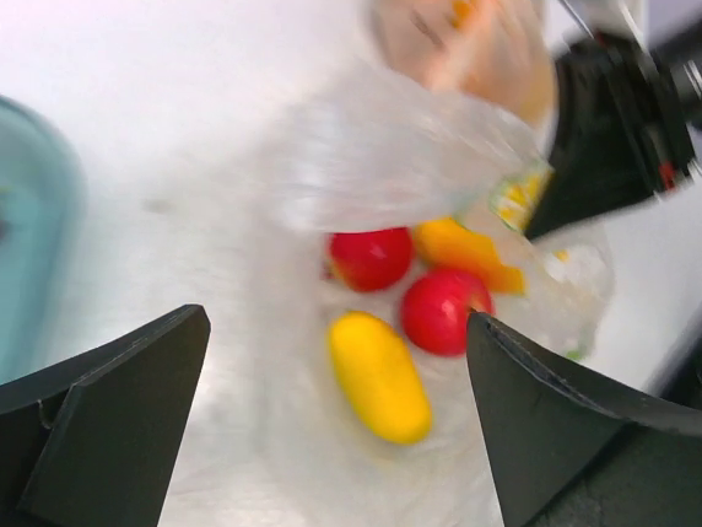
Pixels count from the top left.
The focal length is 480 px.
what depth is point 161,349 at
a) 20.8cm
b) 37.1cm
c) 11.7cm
c

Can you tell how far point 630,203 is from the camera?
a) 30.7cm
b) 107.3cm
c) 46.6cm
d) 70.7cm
a

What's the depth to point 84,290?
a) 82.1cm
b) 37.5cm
b

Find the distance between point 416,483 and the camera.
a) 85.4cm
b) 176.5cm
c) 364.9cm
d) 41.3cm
d

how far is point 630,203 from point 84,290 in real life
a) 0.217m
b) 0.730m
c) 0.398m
c

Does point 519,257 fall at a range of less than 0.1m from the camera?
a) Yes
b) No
b

